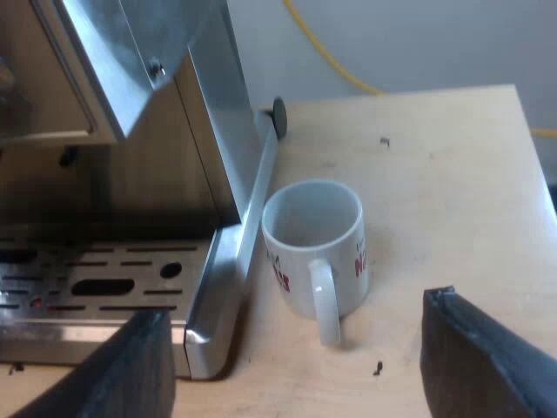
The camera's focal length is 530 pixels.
Camera distance of the drip tray at pixel (x=144, y=277), in cm?
45.1 cm
What distance is there between the white mug at pixel (x=314, y=235) and the pale wood counter at pixel (x=452, y=183), in cm?
18.0 cm
depth of the pale wood counter at pixel (x=452, y=183)
I need it in cm.
55.9 cm
Estimate the true distance between the spot at pixel (x=210, y=19) and the spot at pixel (x=441, y=207). I need it in cm.
28.4 cm
